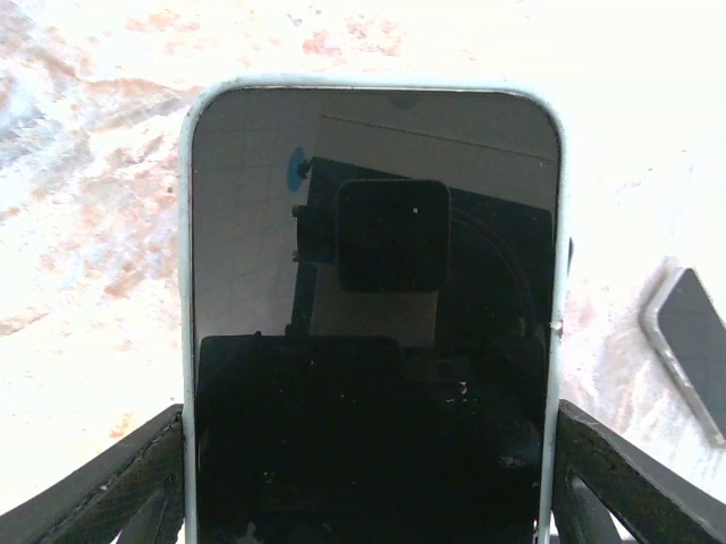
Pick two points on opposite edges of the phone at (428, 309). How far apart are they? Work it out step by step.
True size: about 7.3 cm
Edge pixels: (187, 309), (563, 309)
Size in the image = 563 - 187 = 376 px
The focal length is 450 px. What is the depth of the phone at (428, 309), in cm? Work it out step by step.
Distance = focal length * true size / size in the image = 450 * 7.3 / 376 = 8.7 cm
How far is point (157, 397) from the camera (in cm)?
19.5
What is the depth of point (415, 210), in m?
0.085
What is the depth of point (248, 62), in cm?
22.9
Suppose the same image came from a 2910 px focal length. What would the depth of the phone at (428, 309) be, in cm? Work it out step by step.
Distance = focal length * true size / size in the image = 2910 * 7.3 / 376 = 56.5 cm
